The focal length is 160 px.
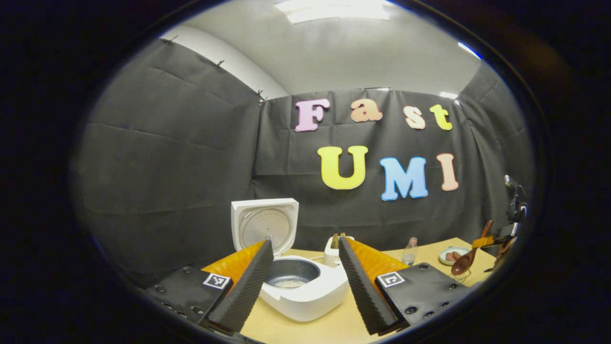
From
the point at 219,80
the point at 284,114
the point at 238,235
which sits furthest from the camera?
the point at 284,114

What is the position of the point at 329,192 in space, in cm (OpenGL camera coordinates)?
(16.4, -13.7, -101.9)

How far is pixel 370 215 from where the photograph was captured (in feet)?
3.024

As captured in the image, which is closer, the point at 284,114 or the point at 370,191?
the point at 370,191

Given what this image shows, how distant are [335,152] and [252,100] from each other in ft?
3.280

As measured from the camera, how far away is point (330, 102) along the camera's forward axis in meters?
1.190

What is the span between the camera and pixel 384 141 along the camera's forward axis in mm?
978

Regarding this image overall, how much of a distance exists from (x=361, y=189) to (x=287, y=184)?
1.727 feet

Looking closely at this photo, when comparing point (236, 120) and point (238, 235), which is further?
point (236, 120)

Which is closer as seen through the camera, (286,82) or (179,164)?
(179,164)

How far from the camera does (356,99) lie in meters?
1.124

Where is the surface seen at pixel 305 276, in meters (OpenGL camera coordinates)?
(0.001, -0.475, -0.495)

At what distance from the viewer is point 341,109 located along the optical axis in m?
1.144

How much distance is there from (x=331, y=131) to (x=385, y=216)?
80.7 cm

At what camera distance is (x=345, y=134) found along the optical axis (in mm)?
1078

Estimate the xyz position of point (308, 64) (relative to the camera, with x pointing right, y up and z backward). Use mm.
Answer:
(49, 2310, -2127)

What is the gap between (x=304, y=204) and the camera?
3.425 ft

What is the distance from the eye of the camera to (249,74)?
2.004 metres

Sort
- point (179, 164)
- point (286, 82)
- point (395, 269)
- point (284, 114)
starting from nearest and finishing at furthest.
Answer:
point (395, 269), point (179, 164), point (284, 114), point (286, 82)

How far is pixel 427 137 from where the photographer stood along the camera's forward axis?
2.856 ft

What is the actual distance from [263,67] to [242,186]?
9.303ft

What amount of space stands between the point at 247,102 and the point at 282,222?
1.247 meters

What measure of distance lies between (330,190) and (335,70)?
8.615ft
